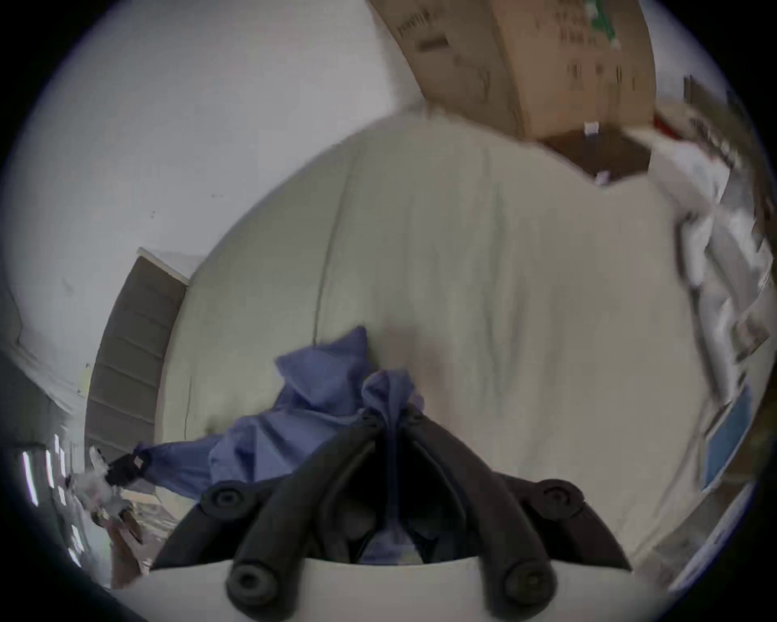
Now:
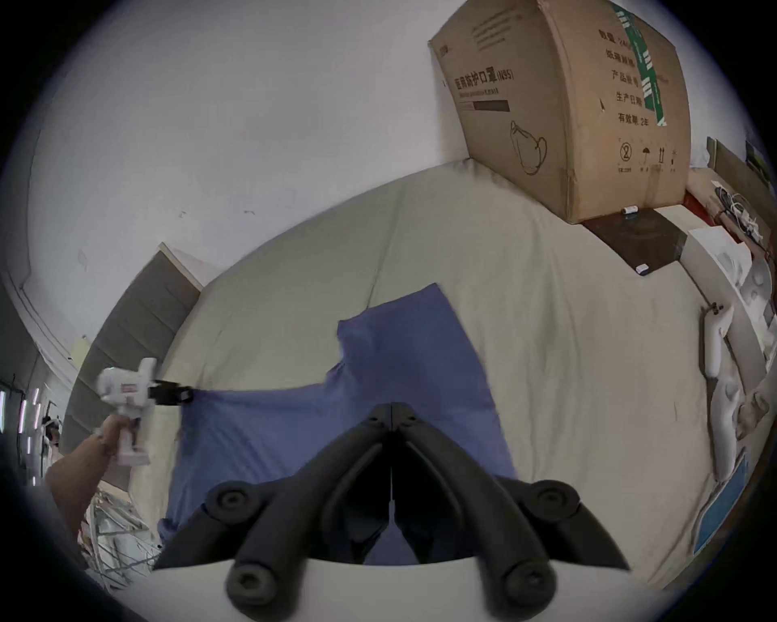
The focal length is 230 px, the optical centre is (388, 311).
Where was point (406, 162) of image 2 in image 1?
[361, 114]
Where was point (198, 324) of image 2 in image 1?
[189, 313]
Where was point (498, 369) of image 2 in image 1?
[449, 288]
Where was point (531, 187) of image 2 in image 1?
[483, 116]
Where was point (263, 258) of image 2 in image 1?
[237, 235]
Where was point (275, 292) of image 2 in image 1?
[250, 262]
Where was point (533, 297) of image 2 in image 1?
[483, 216]
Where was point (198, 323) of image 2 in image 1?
[189, 313]
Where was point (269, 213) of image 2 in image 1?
[235, 191]
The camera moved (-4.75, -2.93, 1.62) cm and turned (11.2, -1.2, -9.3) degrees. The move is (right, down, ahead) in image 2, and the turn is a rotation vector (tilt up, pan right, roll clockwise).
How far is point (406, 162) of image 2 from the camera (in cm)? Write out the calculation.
In image 1: (361, 114)
Lens distortion: too large to triangulate
Depth by eye ≈ 75.0 cm
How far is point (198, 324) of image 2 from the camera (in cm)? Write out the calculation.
In image 1: (189, 313)
Lens distortion: too large to triangulate
Depth by eye ≈ 69.7 cm
